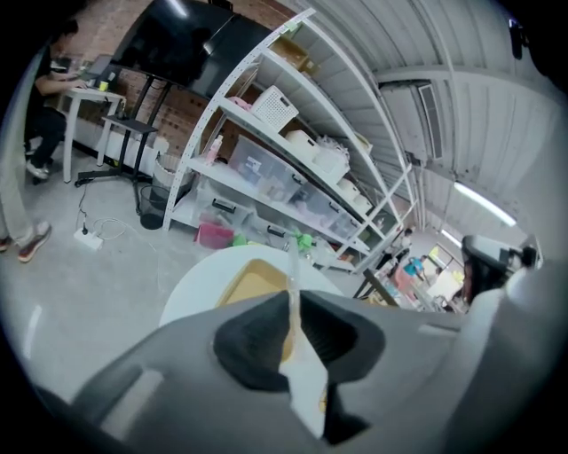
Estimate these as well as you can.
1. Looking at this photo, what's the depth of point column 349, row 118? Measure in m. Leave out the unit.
1.253
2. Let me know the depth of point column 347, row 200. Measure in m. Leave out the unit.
1.285
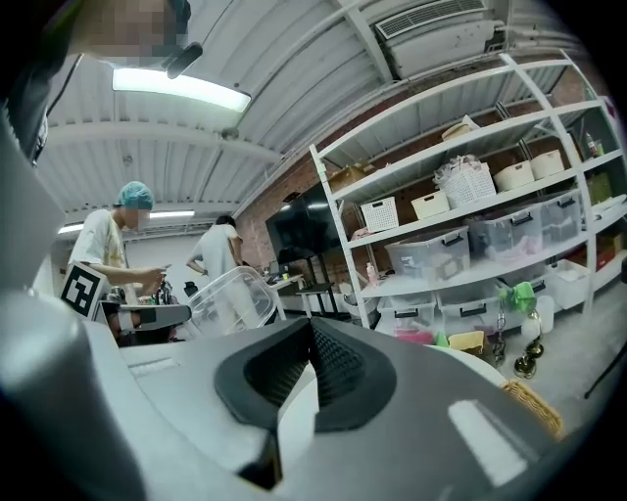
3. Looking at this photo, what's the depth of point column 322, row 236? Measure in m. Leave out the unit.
1.517
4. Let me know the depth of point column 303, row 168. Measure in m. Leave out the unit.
2.046
